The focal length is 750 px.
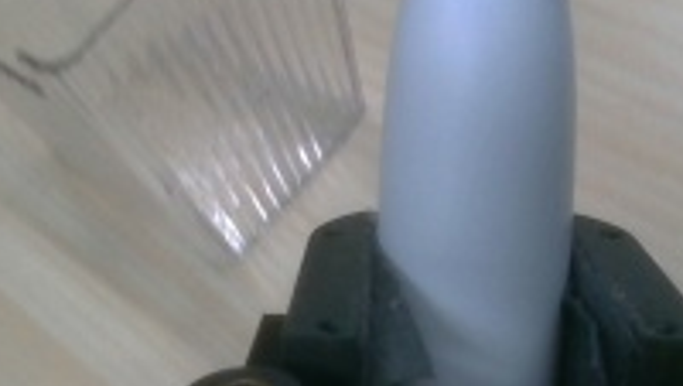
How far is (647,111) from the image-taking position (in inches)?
9.63

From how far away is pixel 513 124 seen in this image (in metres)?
0.08

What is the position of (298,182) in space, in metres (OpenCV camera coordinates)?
(-0.014, -0.003, 0.253)

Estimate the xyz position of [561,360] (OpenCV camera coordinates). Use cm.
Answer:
(2.7, 2.0, 8.8)

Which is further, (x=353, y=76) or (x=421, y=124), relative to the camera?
(x=353, y=76)

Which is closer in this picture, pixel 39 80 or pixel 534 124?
pixel 534 124

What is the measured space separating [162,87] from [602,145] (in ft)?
0.47

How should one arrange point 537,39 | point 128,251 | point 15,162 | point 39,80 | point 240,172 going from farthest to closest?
point 15,162, point 128,251, point 240,172, point 39,80, point 537,39

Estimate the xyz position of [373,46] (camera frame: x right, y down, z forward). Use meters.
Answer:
(0.013, -0.056, 0.286)

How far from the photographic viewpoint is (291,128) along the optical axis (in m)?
0.23

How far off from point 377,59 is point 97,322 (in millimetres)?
138

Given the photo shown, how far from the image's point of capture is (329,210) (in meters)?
0.26

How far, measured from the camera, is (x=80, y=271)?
27.0 centimetres

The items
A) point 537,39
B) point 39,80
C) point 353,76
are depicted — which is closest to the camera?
point 537,39

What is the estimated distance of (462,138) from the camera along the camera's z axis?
81mm

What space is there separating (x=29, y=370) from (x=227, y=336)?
0.07m

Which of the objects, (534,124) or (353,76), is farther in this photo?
(353,76)

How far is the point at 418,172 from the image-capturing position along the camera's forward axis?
8.4 cm

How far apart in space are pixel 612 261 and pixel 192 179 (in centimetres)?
14.5

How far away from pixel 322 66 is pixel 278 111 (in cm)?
2.0

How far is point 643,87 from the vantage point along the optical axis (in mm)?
249

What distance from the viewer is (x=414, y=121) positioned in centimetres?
8.4

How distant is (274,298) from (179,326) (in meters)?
0.03
